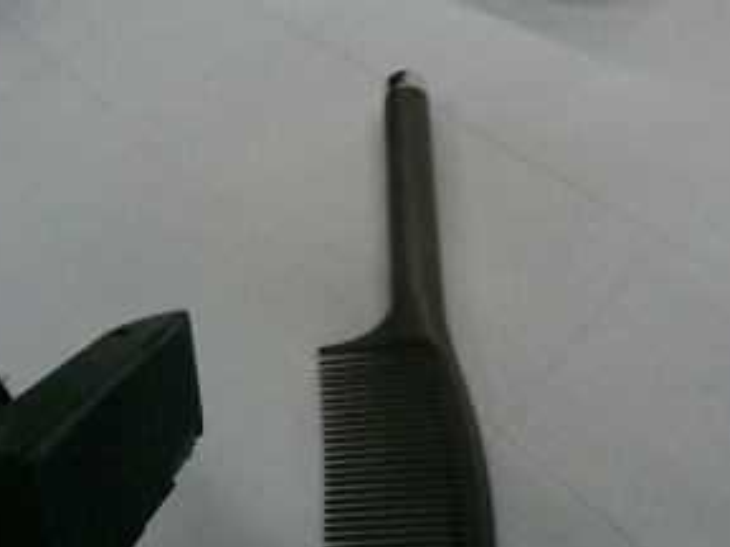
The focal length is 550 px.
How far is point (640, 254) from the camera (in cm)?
19.6
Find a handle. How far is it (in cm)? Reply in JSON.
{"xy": [416, 307], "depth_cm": 18.6}
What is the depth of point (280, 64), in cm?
26.8
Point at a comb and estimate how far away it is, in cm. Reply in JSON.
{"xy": [409, 517], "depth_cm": 16.6}
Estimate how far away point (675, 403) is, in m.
0.172
